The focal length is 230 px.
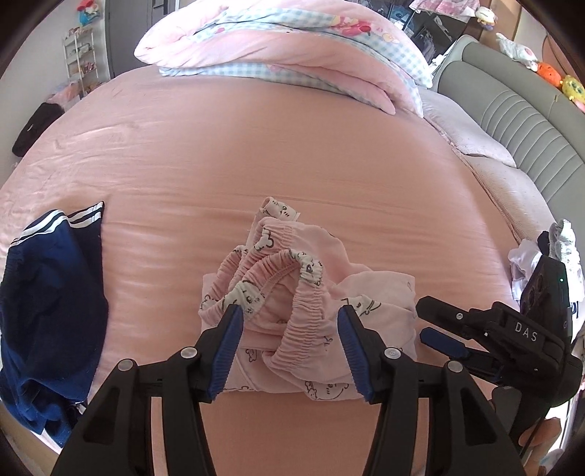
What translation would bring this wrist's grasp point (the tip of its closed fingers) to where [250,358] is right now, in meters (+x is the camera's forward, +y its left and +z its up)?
(0.018, 0.028, -0.044)

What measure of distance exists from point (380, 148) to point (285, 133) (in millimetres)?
201

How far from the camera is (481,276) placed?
0.267 m

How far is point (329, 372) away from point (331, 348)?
0.069 ft

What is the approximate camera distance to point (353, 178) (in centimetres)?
33.4

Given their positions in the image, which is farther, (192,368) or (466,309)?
(466,309)

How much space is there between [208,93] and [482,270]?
73.8 cm

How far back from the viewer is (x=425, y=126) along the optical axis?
59.3 cm

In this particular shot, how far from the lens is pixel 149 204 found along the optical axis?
25.0 cm

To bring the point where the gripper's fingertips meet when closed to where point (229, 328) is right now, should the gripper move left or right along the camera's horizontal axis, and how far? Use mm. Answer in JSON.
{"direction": "left", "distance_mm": 25}

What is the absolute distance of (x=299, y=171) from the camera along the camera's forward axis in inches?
12.69

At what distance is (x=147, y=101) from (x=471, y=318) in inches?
30.23

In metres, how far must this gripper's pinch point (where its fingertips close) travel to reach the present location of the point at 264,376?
0.063

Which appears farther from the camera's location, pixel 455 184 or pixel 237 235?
pixel 455 184

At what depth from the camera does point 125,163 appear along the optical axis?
291 mm

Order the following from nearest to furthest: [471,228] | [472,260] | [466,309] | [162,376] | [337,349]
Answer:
1. [162,376]
2. [337,349]
3. [466,309]
4. [472,260]
5. [471,228]

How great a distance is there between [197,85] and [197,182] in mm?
486

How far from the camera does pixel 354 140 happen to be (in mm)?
411

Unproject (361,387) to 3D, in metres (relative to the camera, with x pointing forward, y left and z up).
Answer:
(0.066, -0.025, -0.048)

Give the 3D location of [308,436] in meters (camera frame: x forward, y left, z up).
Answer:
(0.144, -0.016, -0.159)

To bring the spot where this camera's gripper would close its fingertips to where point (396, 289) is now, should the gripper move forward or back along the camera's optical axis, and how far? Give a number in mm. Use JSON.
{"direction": "forward", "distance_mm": 40}

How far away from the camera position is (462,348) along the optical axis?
15.9 cm

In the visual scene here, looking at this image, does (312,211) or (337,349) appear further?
(312,211)

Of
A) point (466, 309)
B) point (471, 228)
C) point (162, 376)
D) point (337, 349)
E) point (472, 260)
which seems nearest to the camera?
point (162, 376)

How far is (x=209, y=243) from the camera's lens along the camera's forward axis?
233mm

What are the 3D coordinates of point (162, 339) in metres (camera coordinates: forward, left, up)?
(0.170, 0.115, -0.081)

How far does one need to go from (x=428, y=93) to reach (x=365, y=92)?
0.614 m
